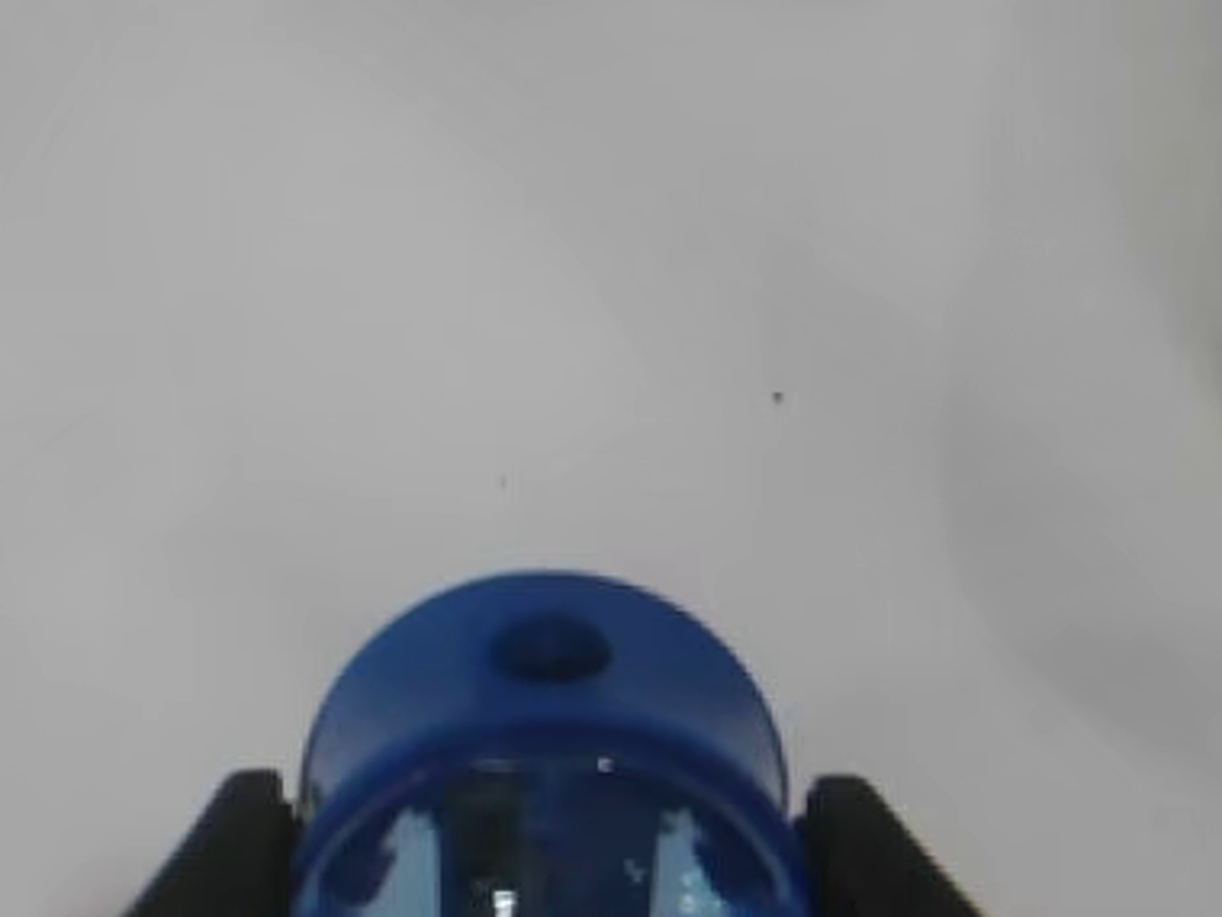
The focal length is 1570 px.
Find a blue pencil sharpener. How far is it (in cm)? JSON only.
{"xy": [557, 908], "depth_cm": 10.1}
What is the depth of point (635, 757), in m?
0.10
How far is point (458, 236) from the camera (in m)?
0.25
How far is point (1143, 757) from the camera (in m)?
0.24
